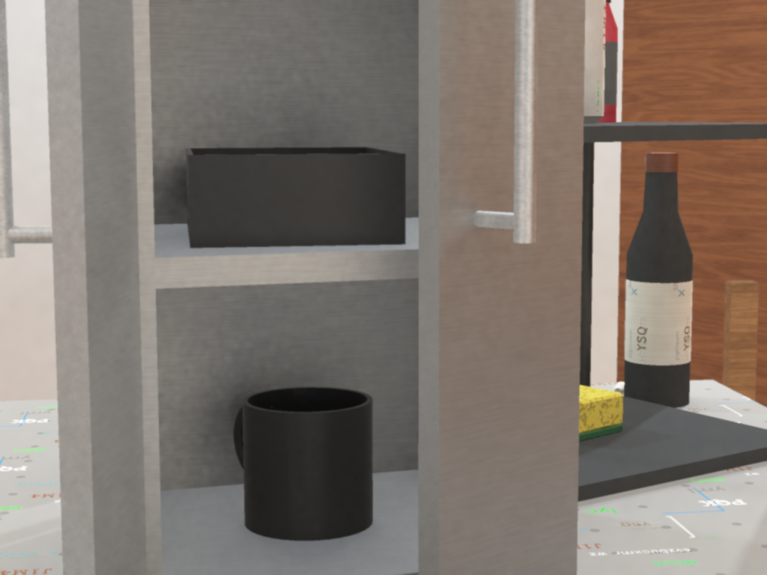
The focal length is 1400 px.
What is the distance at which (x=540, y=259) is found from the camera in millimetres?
745

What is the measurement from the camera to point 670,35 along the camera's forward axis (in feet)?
16.417

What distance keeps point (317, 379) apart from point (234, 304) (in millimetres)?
80

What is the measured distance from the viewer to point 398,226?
2.556ft

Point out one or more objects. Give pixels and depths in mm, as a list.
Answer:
- bin (295, 197): 769 mm
- bottle (659, 293): 1265 mm

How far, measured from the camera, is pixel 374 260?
29.50 inches

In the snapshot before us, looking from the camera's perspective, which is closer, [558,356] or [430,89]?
[430,89]

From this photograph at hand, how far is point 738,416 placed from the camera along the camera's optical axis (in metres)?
1.244

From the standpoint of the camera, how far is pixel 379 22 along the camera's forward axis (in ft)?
3.129

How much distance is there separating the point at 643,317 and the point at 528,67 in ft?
2.098

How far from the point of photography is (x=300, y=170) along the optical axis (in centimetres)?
76.7

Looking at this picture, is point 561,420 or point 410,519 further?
point 410,519

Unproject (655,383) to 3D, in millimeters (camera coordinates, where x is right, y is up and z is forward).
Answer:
(248, -87, 1276)

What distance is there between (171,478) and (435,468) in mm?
300

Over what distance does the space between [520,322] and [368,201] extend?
4.33 inches

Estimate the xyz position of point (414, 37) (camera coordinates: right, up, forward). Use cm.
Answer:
(2.1, 17.1, 96.2)

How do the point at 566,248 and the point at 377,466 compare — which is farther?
the point at 377,466

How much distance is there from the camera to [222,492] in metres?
0.943
